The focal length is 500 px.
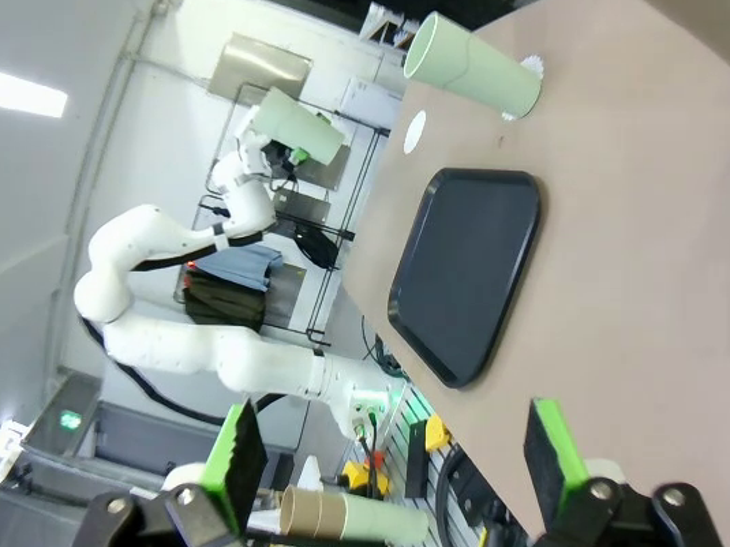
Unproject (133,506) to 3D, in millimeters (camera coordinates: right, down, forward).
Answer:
(-53, 53, 96)

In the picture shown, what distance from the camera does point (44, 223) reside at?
124.39 inches

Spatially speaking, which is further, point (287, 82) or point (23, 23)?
point (287, 82)

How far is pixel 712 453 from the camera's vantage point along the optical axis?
241 mm

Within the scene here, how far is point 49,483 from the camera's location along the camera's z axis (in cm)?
298.4

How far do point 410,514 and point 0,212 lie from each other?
9.497 ft

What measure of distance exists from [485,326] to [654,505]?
0.46m

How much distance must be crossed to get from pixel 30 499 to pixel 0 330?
135.2 centimetres

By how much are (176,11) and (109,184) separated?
5.417 feet

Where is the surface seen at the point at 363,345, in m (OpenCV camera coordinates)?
(-0.012, 0.520, 3.540)

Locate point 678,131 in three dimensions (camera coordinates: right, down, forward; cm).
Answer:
(25.4, -11.6, 33.5)

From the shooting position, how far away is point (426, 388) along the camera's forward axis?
2.081 ft

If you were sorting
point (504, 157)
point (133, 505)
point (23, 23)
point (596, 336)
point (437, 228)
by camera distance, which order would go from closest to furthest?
point (133, 505) → point (596, 336) → point (504, 157) → point (437, 228) → point (23, 23)

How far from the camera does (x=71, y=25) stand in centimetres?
238.5

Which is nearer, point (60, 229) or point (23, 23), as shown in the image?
point (23, 23)

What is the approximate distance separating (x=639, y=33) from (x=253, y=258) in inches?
158.30

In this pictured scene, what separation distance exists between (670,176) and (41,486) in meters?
4.12

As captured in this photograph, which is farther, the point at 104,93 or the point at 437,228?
the point at 104,93

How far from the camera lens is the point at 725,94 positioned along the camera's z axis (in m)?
0.29

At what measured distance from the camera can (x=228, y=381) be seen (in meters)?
0.96

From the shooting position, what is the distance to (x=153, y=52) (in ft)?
12.48

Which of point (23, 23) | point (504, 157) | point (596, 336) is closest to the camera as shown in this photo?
point (596, 336)

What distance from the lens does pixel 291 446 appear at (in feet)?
15.17
